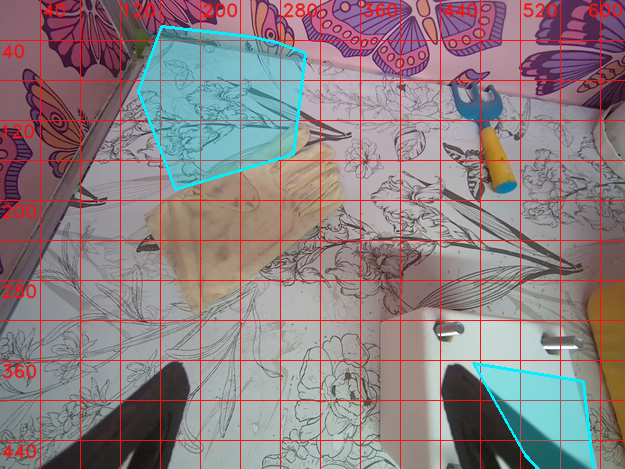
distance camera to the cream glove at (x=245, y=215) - 32.4 cm
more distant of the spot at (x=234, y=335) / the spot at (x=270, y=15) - The spot at (x=270, y=15)
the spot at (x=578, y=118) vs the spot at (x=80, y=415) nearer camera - The spot at (x=80, y=415)
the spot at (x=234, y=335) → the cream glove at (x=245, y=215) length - 12.9 cm
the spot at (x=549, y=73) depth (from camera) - 43.1 cm
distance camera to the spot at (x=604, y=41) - 38.2 cm
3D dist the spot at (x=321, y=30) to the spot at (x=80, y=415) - 55.2 cm
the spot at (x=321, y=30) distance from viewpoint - 42.4 cm
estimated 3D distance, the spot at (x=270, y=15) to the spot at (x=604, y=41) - 50.9 cm
